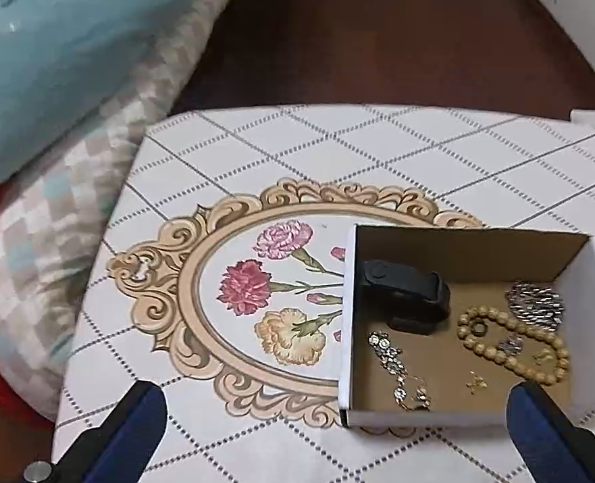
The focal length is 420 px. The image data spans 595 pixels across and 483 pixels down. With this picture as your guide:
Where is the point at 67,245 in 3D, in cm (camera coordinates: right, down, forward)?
(-24.1, 0.2, 38.6)

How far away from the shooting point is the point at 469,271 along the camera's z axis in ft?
0.961

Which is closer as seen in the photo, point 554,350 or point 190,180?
point 554,350

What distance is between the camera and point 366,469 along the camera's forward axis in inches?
9.62

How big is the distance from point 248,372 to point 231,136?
24.9 centimetres

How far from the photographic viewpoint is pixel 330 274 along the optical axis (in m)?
0.327

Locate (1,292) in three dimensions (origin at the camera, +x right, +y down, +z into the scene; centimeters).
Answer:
(-28.9, 4.5, 32.4)

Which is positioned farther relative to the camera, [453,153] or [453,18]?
[453,18]

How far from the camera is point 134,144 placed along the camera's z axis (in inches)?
18.59

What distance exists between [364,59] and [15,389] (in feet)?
4.102

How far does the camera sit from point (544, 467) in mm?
76

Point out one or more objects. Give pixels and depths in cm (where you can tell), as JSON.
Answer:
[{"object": "tan beaded bracelet", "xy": [489, 351]}, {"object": "desk", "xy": [398, 156], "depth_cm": 38.7}, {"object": "small gold charm", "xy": [476, 383], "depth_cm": 26.4}, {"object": "silver linked bracelet", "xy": [398, 372]}, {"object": "black wristband", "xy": [400, 293], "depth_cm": 26.0}]

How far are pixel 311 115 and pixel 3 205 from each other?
352 mm

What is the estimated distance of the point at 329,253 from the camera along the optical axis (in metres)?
0.338

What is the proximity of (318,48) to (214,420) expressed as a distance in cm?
127.3

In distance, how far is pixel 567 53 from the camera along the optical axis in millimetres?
1171

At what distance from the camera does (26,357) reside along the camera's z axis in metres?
0.325

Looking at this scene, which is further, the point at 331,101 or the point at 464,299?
the point at 331,101
